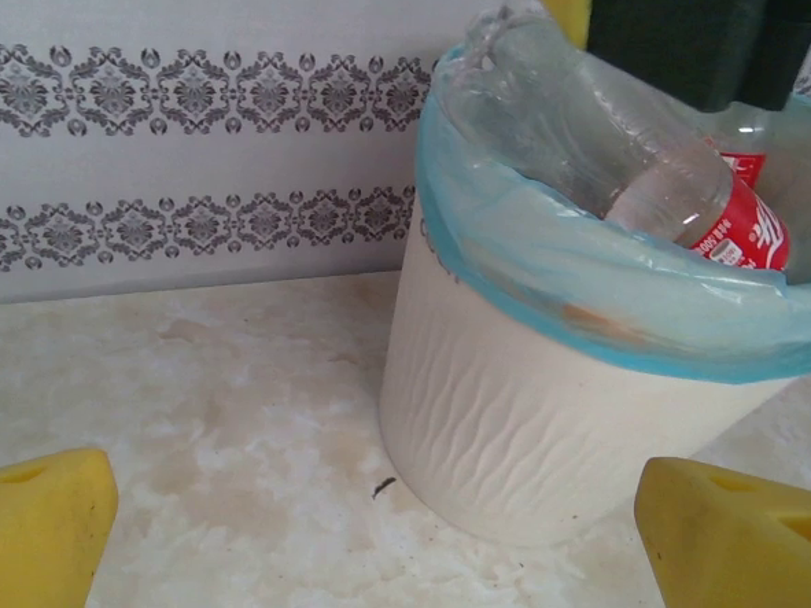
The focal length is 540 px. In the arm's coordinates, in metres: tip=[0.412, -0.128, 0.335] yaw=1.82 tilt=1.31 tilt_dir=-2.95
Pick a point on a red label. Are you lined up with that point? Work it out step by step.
Red label: at (749, 231)
Where the gripper would land if lowered vertically: below the image
Offset right in the image: about 0.185 m
Offset up in the image: about 0.158 m
Image right, in the arm's axes = (cos(yaw), sin(yaw)) = (cos(1.82), sin(1.82)) = (-0.247, 0.969)
Image up, in the arm's axes = (-sin(yaw), cos(yaw)) = (-0.969, -0.247)
Move = offset right * image right + offset up * image up = 0.185 * (-0.247, 0.969) + 0.158 * (-0.969, -0.247) = (-0.199, 0.140) m
Goal = tip + move = (0.412, -0.128) + (-0.199, 0.140) = (0.213, 0.012) m
Length of the move = sqrt((-0.199)^2 + 0.140^2) = 0.243 m
Lined up (within 0.02 m)? 0.243 >= 0.02, so no
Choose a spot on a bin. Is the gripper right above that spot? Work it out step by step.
Bin: at (533, 402)
Where the gripper would land if lowered vertically: below the image
Offset right in the image: about 0.109 m
Offset up in the image: about 0.124 m
Image right, in the arm's axes = (cos(yaw), sin(yaw)) = (cos(1.82), sin(1.82)) = (-0.247, 0.969)
Image up, in the arm's axes = (-sin(yaw), cos(yaw)) = (-0.969, -0.247)
Move = offset right * image right + offset up * image up = 0.109 * (-0.247, 0.969) + 0.124 * (-0.969, -0.247) = (-0.147, 0.075) m
Goal = tip + move = (0.412, -0.128) + (-0.147, 0.075) = (0.265, -0.053) m
Length of the move = sqrt((-0.147)^2 + 0.075^2) = 0.165 m
Lined up (within 0.02 m)? 0.165 >= 0.02, so no
